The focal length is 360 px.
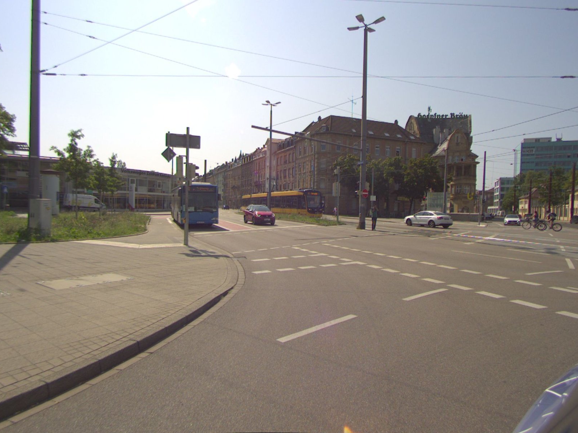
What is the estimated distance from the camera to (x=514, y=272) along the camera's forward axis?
9.01m

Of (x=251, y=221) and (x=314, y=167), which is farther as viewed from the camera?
(x=314, y=167)

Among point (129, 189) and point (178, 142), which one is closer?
point (178, 142)

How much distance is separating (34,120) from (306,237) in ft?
41.4

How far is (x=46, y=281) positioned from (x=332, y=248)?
9.37m

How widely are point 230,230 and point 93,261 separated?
1283 centimetres

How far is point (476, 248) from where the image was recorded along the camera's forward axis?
45.6 ft

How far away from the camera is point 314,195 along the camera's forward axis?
135 ft

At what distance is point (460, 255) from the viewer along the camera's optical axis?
468 inches

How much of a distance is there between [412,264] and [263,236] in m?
9.57

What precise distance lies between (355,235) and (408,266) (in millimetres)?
9750

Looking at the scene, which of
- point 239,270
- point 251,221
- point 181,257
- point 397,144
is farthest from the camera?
point 397,144

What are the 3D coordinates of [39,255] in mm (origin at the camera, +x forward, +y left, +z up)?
(9232, 6674, -1009)

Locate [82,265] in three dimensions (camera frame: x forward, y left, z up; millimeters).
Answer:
(8239, 4888, -1120)

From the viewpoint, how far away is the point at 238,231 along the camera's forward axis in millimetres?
21015

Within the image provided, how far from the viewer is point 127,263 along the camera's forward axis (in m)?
8.66

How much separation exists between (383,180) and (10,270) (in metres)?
65.5

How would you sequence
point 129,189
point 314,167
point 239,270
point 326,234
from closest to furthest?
point 239,270 → point 326,234 → point 129,189 → point 314,167

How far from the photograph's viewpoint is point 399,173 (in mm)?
72433

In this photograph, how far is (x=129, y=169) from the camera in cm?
6175

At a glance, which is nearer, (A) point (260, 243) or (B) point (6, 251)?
(B) point (6, 251)

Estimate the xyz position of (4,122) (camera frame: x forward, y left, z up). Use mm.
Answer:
(30064, 24969, 7994)

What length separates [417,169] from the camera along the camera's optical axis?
66888 mm
